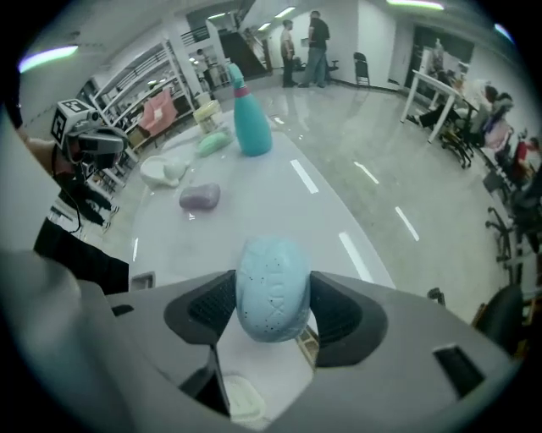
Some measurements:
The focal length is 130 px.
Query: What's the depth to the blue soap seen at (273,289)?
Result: 0.073m
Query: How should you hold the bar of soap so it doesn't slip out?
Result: Firmly and evenly from both sides
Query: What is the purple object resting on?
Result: The white tabletop
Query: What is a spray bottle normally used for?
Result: It is used to spray liquids such as cleaner or water.
